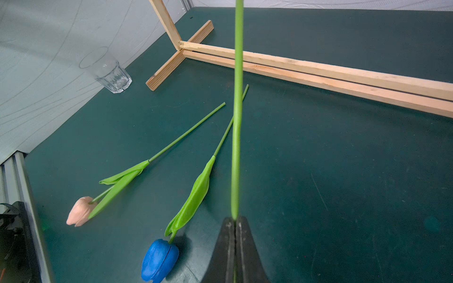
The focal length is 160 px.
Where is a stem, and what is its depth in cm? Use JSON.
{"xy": [222, 104], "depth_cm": 32.8}
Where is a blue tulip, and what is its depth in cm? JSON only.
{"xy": [161, 256], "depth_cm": 18.3}
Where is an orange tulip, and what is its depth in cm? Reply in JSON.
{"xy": [82, 208], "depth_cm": 25.7}
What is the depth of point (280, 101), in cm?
29.7
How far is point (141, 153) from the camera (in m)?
0.321
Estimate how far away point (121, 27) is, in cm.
52.3
